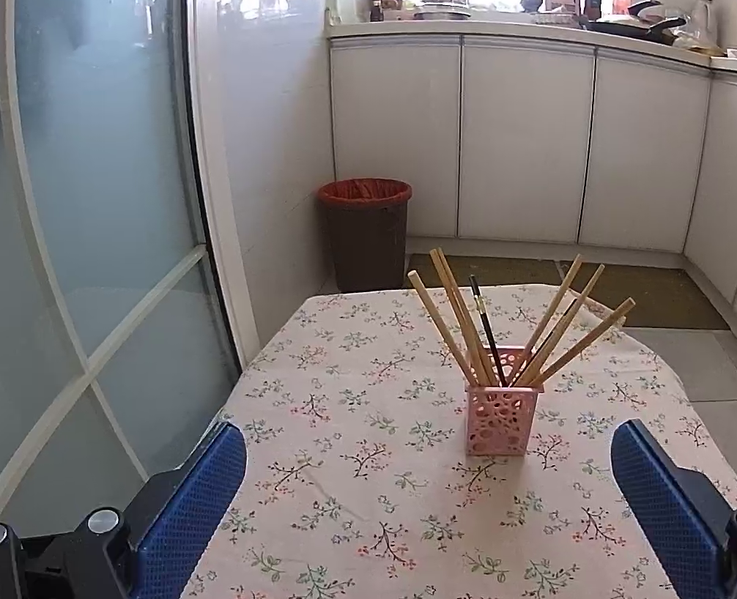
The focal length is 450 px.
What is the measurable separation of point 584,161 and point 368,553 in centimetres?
127.9

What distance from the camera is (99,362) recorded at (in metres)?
0.357

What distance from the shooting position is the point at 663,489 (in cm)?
7.4

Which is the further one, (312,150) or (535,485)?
(312,150)

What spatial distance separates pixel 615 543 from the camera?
0.337 meters

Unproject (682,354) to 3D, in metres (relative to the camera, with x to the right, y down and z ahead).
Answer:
(0.802, 0.145, 0.955)

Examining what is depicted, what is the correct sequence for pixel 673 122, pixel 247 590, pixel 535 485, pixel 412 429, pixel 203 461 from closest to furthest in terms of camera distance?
pixel 203 461 < pixel 247 590 < pixel 535 485 < pixel 412 429 < pixel 673 122

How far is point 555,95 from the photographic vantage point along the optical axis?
3.798 feet

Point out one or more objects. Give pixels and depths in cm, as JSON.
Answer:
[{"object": "pink holder", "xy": [502, 419], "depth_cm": 43.7}, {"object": "table", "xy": [357, 562], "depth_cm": 36.3}, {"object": "dark bin", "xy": [364, 233], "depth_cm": 121.5}]

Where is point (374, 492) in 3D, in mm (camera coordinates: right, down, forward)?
(2, 197, 434)

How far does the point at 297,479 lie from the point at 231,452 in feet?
1.266

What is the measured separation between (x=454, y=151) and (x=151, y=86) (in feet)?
3.478

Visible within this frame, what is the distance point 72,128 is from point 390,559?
469mm

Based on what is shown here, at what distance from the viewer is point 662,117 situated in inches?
43.10

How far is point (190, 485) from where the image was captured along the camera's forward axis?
86 mm

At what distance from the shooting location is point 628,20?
3.690ft

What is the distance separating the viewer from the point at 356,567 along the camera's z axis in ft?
1.174

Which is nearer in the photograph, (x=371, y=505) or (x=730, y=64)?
(x=371, y=505)
